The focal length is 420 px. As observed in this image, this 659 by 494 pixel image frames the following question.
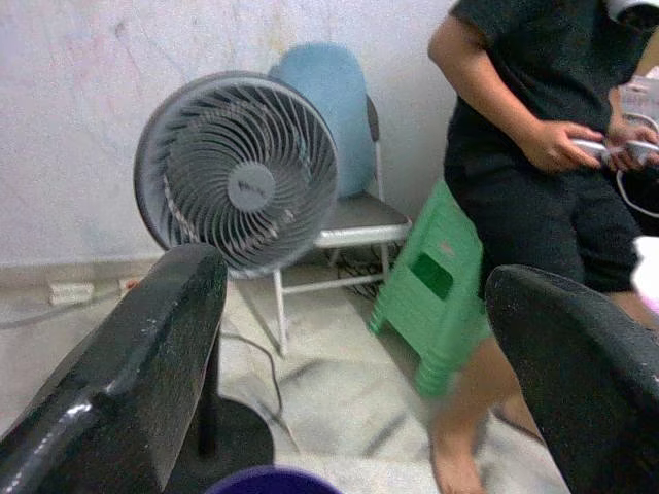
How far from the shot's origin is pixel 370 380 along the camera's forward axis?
3.781 feet

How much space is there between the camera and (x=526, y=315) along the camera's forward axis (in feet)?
0.28

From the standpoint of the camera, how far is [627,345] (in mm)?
62

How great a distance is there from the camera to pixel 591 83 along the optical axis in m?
0.87

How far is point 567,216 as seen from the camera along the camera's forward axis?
2.773 ft

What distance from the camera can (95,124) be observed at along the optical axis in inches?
42.69

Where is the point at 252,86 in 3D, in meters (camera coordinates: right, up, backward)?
(-0.093, 0.190, -0.493)

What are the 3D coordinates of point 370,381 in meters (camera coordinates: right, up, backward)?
(0.105, -0.365, -1.149)

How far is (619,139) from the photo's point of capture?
94.5cm

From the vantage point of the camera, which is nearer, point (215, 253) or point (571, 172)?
point (215, 253)

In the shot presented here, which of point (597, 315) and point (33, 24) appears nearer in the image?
point (597, 315)

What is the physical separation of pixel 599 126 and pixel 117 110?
1.16 metres

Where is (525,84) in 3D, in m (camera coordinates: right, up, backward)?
(0.397, 0.335, -0.852)

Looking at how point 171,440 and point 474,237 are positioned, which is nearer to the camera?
point 171,440

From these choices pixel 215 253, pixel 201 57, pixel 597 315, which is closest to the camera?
pixel 597 315

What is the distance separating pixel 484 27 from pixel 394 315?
764mm

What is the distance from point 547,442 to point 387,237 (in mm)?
1098

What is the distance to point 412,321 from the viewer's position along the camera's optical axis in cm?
117.0

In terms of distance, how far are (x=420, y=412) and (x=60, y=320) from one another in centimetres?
98.2

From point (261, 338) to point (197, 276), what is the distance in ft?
3.84

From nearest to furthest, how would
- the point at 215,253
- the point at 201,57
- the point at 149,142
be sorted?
the point at 215,253 → the point at 149,142 → the point at 201,57

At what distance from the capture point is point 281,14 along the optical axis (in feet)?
3.75

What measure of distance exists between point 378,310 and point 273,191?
2.690 feet
